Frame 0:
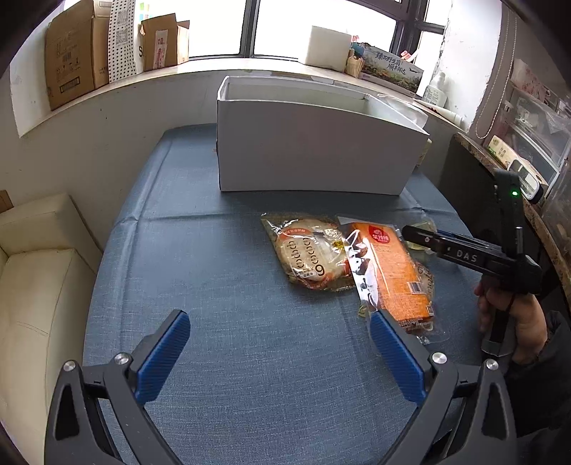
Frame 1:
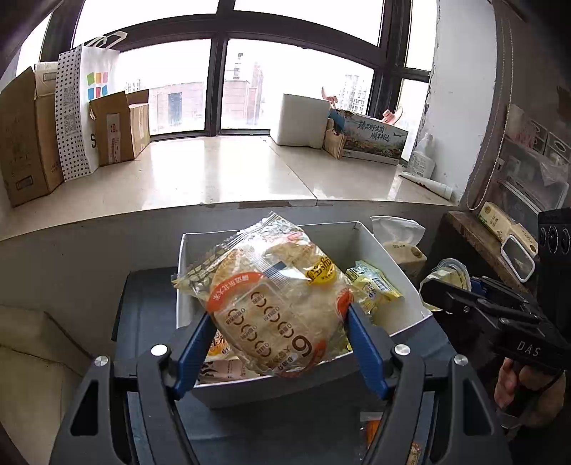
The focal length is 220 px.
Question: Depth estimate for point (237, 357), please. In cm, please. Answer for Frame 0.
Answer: 15.4 cm

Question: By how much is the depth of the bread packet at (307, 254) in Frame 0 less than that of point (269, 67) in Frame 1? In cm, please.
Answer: 43.6 cm

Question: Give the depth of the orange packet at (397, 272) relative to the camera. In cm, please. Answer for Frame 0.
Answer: 18.4 cm

